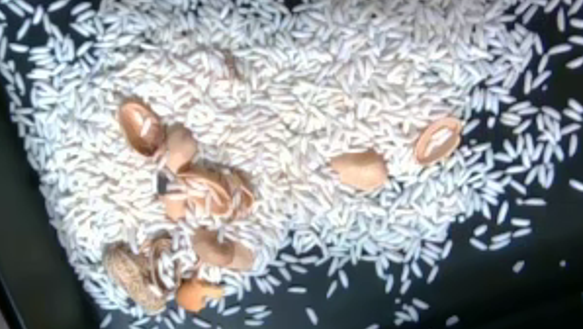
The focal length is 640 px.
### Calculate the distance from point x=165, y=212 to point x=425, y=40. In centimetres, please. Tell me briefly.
The distance from point x=165, y=212 to point x=425, y=40 is 9.8 cm.

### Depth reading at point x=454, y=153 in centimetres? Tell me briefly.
Relative to the camera, point x=454, y=153 sits at a depth of 22.0 cm.

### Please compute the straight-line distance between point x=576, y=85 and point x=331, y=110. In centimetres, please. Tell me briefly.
As the crow flies, point x=576, y=85 to point x=331, y=110 is 7.7 cm.

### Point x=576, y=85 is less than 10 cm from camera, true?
no

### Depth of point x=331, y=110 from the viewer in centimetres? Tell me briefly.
The distance between the lens and point x=331, y=110 is 21.1 cm.

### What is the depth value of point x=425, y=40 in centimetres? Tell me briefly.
From the viewpoint of this photo, point x=425, y=40 is 21.3 cm away.

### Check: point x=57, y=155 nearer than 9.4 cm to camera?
no

